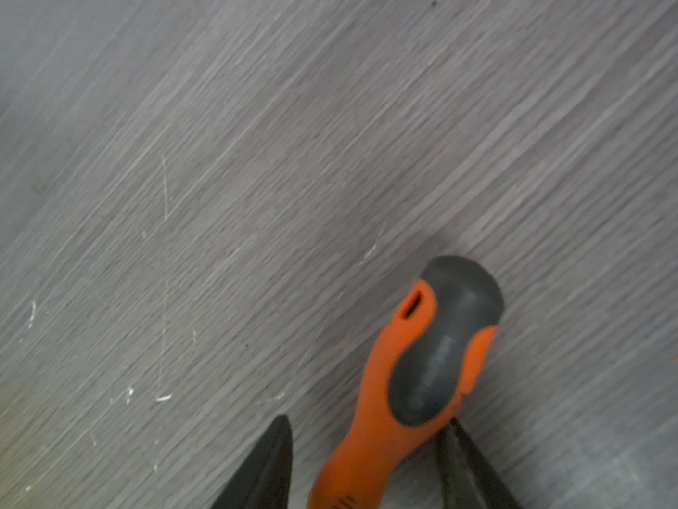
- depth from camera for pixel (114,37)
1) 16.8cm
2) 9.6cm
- 1
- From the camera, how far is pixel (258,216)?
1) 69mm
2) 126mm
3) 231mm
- 2
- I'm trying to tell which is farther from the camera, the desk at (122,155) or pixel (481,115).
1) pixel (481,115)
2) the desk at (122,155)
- 2
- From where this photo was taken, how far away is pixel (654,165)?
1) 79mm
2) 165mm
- 1
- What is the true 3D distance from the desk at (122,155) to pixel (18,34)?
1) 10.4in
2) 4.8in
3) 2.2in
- 2
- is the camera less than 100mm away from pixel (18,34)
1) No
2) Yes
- 1
